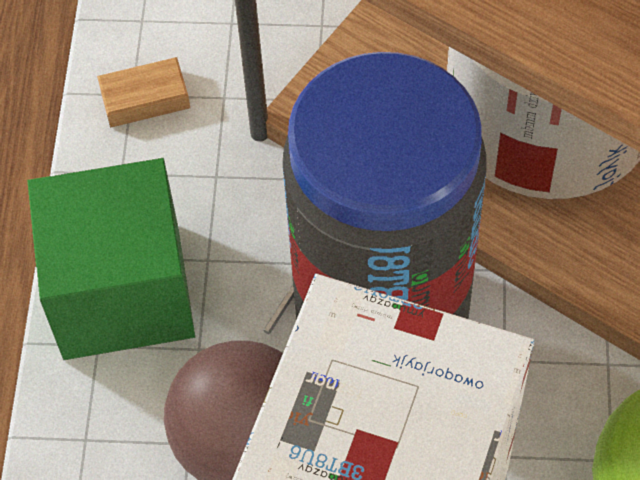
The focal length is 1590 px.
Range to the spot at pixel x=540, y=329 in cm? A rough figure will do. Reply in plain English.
I'd say 64 cm.
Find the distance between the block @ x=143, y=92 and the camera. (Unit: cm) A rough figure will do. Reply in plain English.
About 69 cm from the camera.
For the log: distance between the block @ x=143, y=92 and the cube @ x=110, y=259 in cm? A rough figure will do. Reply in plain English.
I'd say 11 cm.
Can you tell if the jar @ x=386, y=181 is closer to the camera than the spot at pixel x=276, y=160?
Yes.
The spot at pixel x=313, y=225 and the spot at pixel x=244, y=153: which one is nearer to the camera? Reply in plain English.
The spot at pixel x=313, y=225 is closest.
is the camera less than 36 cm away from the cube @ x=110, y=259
No.
